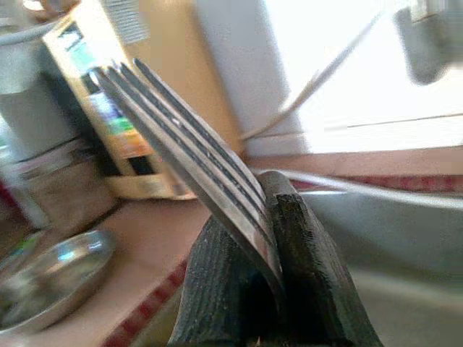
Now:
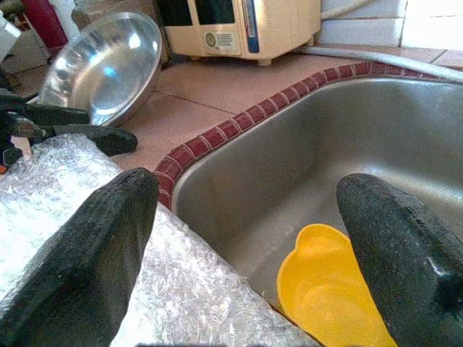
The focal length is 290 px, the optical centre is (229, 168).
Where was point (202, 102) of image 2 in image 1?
[143, 258]
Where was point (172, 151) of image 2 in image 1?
[107, 341]
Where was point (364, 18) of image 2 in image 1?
[276, 135]
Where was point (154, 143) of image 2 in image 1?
[93, 330]
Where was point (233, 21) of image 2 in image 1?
[159, 172]
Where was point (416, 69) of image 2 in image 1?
[324, 183]
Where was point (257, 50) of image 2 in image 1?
[185, 193]
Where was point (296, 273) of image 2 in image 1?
out of view
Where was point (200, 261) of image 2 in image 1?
out of view
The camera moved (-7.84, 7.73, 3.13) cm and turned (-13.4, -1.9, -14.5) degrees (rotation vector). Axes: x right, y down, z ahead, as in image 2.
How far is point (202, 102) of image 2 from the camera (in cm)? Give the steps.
In image 1: (143, 258)
Lens distortion: small
Without the rotation = (143, 258) rotated by (13.4, 1.9, 14.5) degrees = (146, 166)
Shift in y = 166 - 102 = 64 px
Pixels from centre = 166 - 168 = -2 px
Depth = (focal length * move down - pixels from centre * move ahead) / shift = (290 * 7.73 - (-2) * 3.13) / 64 = (2241.7 - (-6.26)) / 64 = 2247.96 / 64 = 35.1 cm
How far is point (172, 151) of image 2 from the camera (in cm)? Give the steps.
In image 1: (107, 341)
Lens distortion: small
Without the rotation = (107, 341) rotated by (13.4, 1.9, 14.5) degrees = (101, 228)
Shift in y = 228 - 151 = 77 px
Pixels from centre = 228 - 168 = 60 px
Depth = (focal length * move down - pixels from centre * move ahead) / shift = (290 * 7.73 - 60 * 3.13) / 77 = (2241.7 - 187.8) / 77 = 2053.9 / 77 = 26.7 cm
